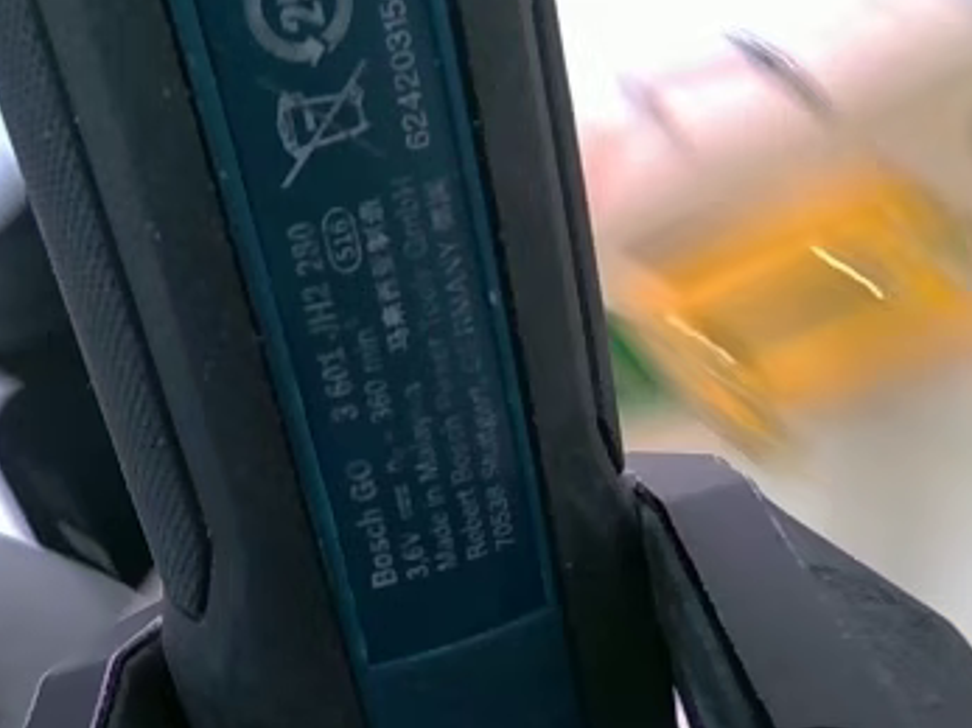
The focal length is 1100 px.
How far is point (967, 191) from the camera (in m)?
0.321
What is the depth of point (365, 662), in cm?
6.8
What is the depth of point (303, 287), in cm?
6.0
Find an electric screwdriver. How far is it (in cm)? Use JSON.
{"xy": [273, 60], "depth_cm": 5.7}
